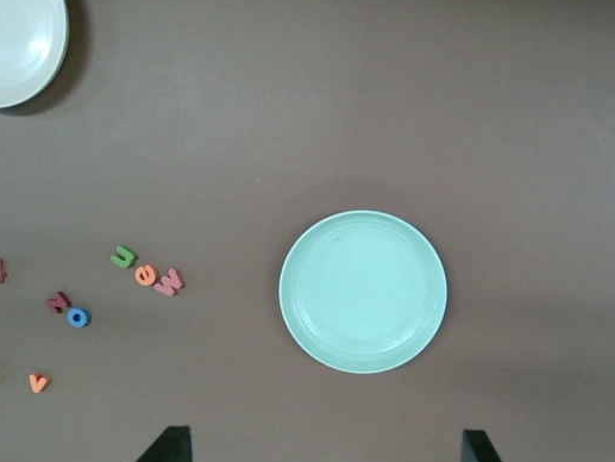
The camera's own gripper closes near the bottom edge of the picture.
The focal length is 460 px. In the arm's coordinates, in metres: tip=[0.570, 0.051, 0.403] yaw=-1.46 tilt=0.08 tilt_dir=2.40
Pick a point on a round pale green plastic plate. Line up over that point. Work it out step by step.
Round pale green plastic plate: at (362, 285)
Where the gripper would land: (367, 266)
Offset right in the image ~ -0.007 m
Offset up in the image ~ -0.022 m
Image right, in the arm's axes = (cos(yaw), sin(yaw)) = (cos(-1.46), sin(-1.46)) = (0.111, -0.994)
Image up, in the arm's axes = (-sin(yaw), cos(yaw)) = (0.994, 0.111)
Move = offset right * image right + offset up * image up = -0.007 * (0.111, -0.994) + (-0.022) * (0.994, 0.111) = (-0.023, 0.005) m
New position = tip + move = (0.570, 0.051) + (-0.023, 0.005) = (0.547, 0.056) m
Length of the move = sqrt((-0.023)**2 + 0.005**2) = 0.024 m
Lined up before the move (within 0.02 m)? 0.024 >= 0.02, so no
